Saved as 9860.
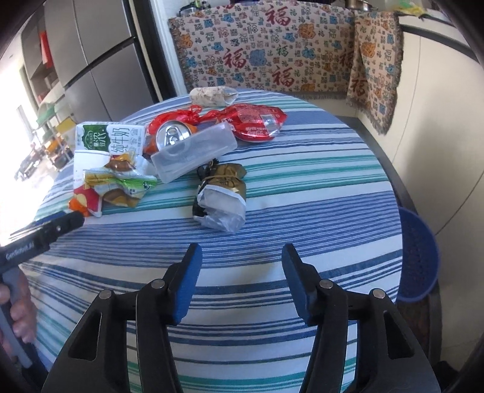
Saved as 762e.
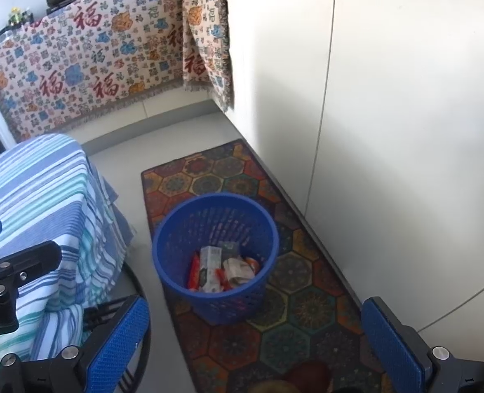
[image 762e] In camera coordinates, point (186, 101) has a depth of 117.8 centimetres.
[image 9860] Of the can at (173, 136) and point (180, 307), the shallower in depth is point (180, 307).
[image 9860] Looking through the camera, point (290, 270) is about 9.5 centimetres away.
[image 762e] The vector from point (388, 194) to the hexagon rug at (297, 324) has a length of 40.4 centimetres.
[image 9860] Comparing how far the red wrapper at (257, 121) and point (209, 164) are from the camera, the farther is the red wrapper at (257, 121).
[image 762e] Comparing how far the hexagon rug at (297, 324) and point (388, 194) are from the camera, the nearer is point (388, 194).
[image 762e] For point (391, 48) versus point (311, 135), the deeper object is point (311, 135).
